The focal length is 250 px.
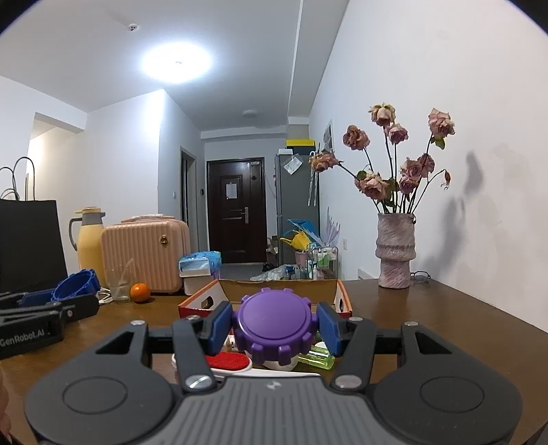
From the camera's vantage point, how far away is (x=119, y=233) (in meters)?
0.71

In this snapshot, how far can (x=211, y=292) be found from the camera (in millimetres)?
610

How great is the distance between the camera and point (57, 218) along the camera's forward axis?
0.50m

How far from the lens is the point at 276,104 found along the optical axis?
3.47 metres

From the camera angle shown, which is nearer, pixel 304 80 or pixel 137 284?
pixel 137 284

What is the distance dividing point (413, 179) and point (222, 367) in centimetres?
63.1

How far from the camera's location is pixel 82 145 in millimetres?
2624

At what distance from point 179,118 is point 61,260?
355.5 cm

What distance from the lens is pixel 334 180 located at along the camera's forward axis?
2.37m

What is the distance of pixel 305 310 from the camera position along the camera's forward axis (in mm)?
131

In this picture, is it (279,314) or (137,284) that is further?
(137,284)

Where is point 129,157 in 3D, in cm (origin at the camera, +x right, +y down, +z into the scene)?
(-182.7, -112.5, 267.2)

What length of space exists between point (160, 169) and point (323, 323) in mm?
3187

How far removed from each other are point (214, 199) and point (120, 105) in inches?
104.88

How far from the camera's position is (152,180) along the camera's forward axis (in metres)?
2.72

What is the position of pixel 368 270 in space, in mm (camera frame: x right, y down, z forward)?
(593, 153, 1560)

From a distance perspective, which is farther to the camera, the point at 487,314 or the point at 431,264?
the point at 431,264

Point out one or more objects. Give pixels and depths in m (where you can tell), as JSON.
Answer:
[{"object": "purple notched cap", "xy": [276, 327], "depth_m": 0.124}, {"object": "open red cardboard box", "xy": [202, 301], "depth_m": 0.559}, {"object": "wooden table", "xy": [428, 315], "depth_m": 0.509}, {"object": "blue cap", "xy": [77, 284]}, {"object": "green bottle", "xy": [317, 356], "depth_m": 0.367}]
